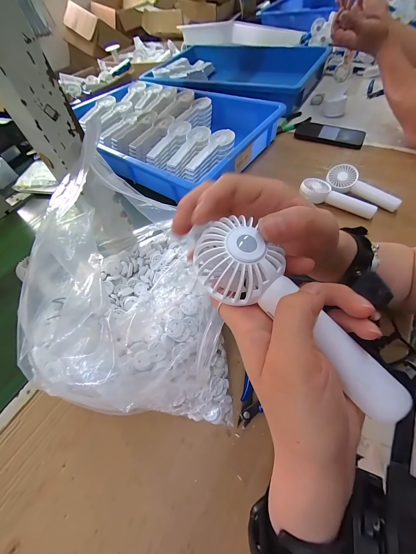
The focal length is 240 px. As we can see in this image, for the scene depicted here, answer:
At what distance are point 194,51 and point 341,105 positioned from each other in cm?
70.6

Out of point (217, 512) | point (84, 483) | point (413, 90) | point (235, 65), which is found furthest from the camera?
point (235, 65)

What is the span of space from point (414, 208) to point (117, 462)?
2.156 feet

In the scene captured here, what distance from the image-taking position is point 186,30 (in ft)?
2.961

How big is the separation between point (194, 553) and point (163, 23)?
1.570m

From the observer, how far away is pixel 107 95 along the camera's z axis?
27.78 inches

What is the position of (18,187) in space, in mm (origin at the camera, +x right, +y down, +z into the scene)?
(-493, -234, 616)

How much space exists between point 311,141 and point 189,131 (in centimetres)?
31.7

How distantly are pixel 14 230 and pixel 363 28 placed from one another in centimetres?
93.4

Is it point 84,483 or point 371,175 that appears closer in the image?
point 84,483

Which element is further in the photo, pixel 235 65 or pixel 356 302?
pixel 235 65

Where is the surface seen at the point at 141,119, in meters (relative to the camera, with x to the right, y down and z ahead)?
(-0.172, -0.411, 0.617)

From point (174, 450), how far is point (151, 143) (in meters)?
0.623

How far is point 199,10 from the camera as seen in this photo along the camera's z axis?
3.397 ft

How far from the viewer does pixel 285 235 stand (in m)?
0.135

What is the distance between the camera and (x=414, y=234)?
1.415 feet

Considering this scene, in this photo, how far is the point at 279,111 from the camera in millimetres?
576

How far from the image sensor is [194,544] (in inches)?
9.45

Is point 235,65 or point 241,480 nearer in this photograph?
point 241,480

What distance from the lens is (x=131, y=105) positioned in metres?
0.674

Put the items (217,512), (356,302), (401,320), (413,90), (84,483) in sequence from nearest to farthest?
(356,302)
(217,512)
(84,483)
(401,320)
(413,90)

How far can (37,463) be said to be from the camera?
0.288 metres

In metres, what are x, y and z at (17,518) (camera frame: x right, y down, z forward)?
(-0.210, 0.267, 0.262)
